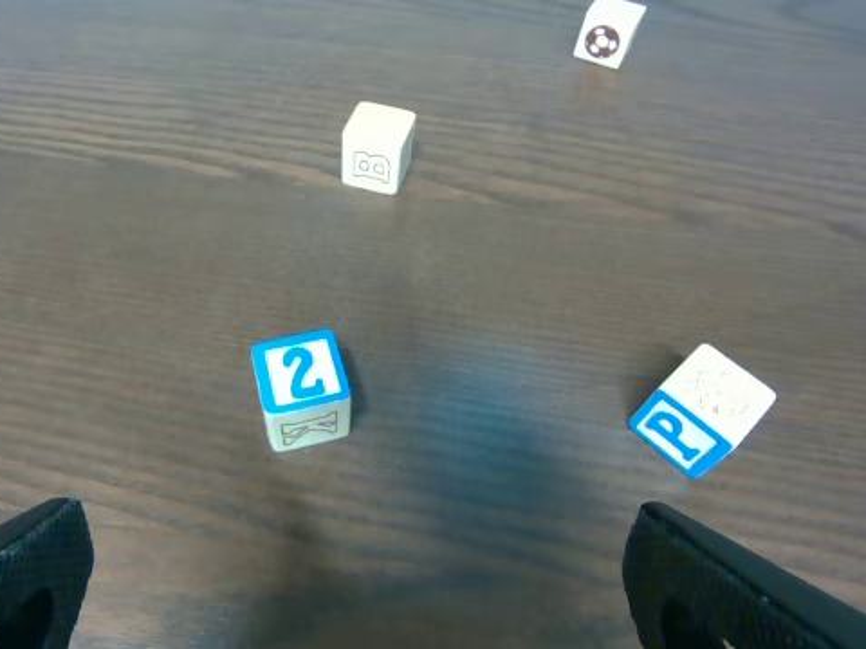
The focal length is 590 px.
<question>Report the distance the cube at (706, 406) lies ahead of the fingertips along the gripper's heading. [meters]</question>
<answer>Still 0.096 m.</answer>
<question>For alignment with the cube at (706, 406), is a left correction of the hand required?</question>
<answer>nope</answer>
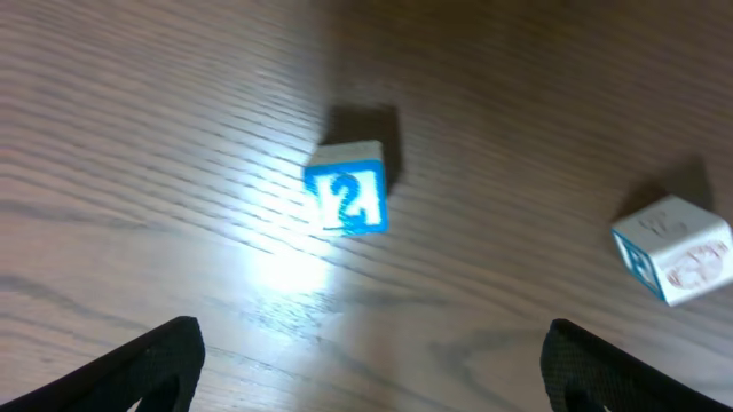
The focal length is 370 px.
<question>Report the distance the cube at (672, 239) lies ahead of the fingertips along the gripper's heading. [meters]</question>
<answer>Still 0.059 m.</answer>
<question>For alignment with the cube at (672, 239), is a left correction of the hand required?</question>
<answer>nope</answer>
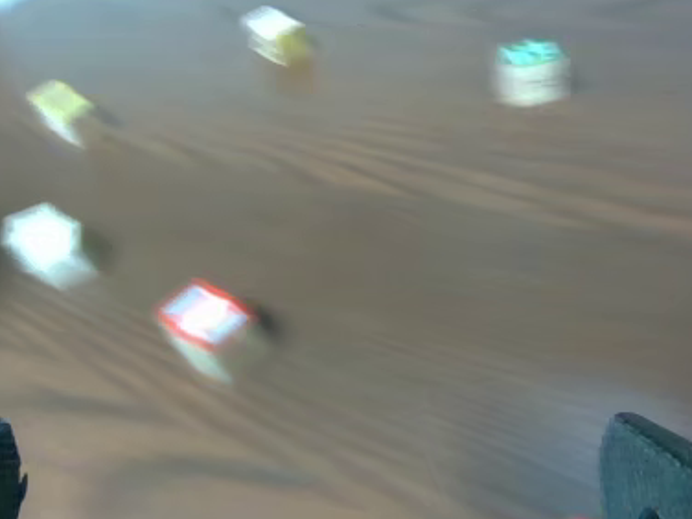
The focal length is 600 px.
<question>Report the distance the cube at (532, 67) lies ahead of the fingertips along the gripper's heading. [meters]</question>
<answer>Still 0.326 m.</answer>
<question>For alignment with the cube at (532, 67), is a left correction of the hand required?</question>
<answer>nope</answer>
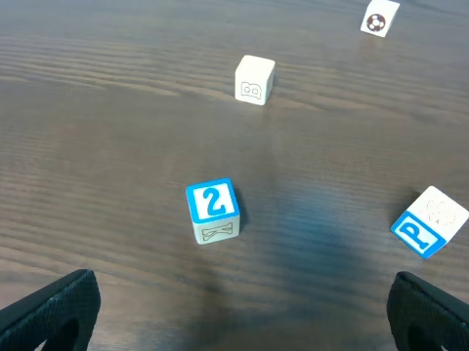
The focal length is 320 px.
<question>Report the distance the cube at (432, 219) lies ahead of the fingertips along the gripper's heading. [meters]</question>
<answer>Still 0.097 m.</answer>
<question>For alignment with the cube at (432, 219), is a left correction of the hand required?</question>
<answer>nope</answer>
